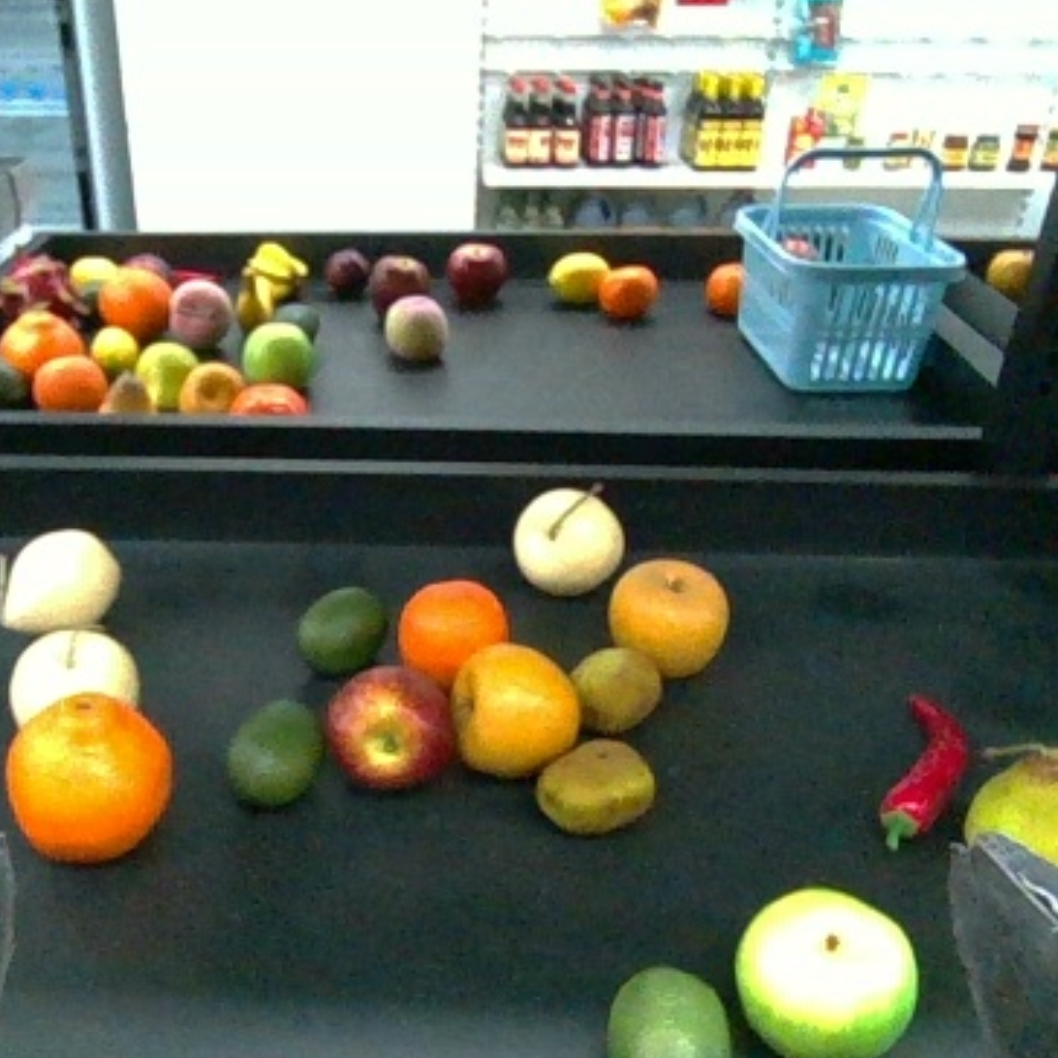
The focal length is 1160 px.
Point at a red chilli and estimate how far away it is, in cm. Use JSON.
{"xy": [922, 768], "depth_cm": 72.9}
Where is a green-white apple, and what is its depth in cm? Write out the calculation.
Location: (826, 975)
Opposite edges: (762, 1042), (888, 916)
Size in the image = √((888 - 762)² + (1042 - 916)²) = 178 px
True size ≈ 8.6 cm
Depth = focal length · true size / size in the image = 1160 · 8.6 / 178 = 56.0 cm
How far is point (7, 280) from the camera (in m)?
1.62
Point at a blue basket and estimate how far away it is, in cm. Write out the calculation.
Location: (850, 289)
Opposite edges: (745, 270), (966, 270)
Size in the image = 966 - 745 = 221 px
True size ≈ 27.0 cm
Depth = focal length · true size / size in the image = 1160 · 27.0 / 221 = 141.7 cm
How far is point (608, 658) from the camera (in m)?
0.81
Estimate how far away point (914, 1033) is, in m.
0.58
